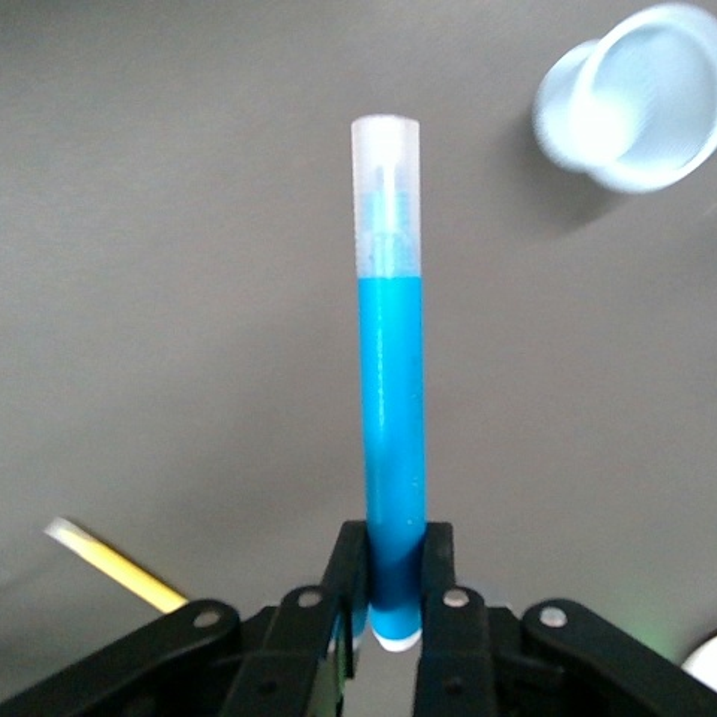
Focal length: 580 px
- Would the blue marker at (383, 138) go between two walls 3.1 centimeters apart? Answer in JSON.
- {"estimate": true}
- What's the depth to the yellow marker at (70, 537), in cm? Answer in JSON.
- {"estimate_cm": 47.9}
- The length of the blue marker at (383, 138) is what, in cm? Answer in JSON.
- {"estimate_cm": 13.4}
